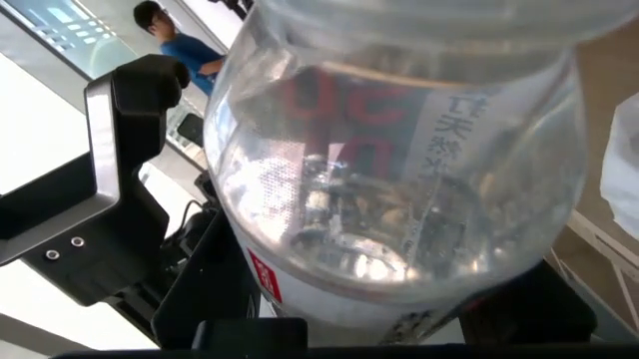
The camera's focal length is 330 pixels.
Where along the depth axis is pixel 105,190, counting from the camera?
21.9 centimeters
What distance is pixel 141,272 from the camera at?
24.8 centimeters
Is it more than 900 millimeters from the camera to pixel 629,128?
no
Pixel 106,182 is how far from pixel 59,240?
5.2 centimeters
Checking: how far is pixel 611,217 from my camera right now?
44.4 centimeters
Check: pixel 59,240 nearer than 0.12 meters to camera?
no
